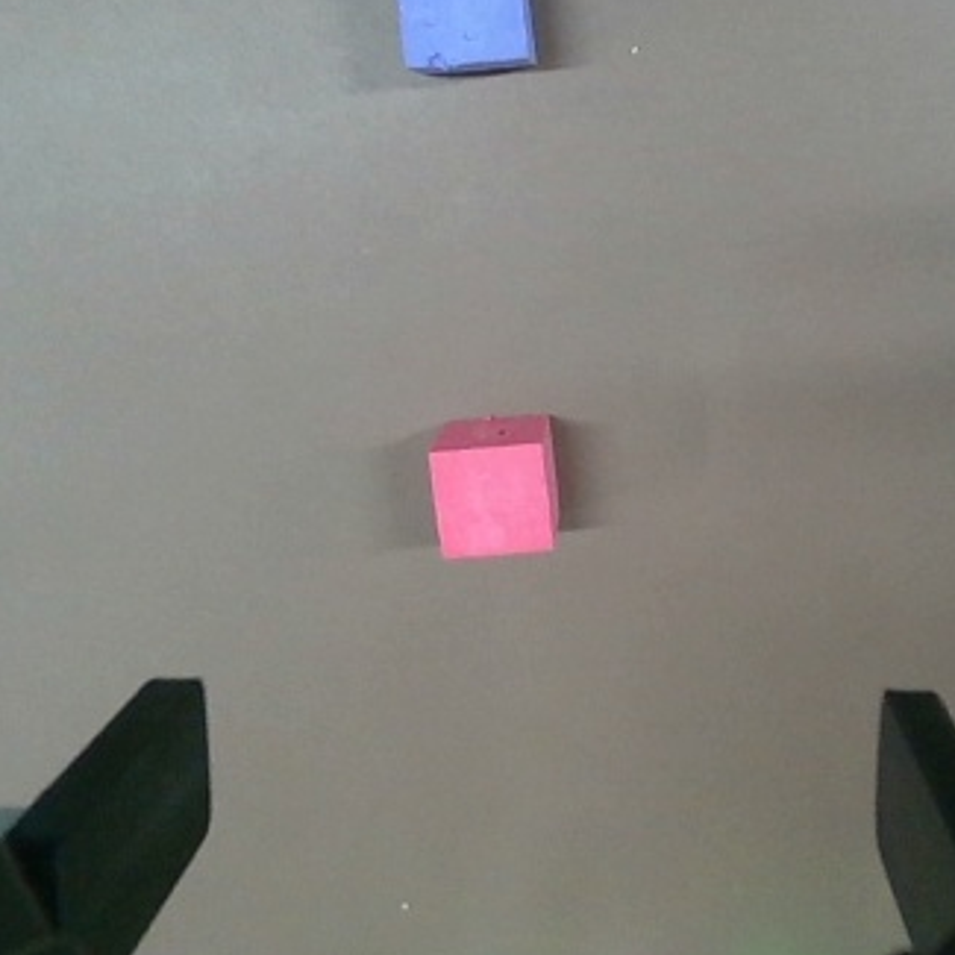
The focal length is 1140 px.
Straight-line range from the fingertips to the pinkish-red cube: 42.8 cm.
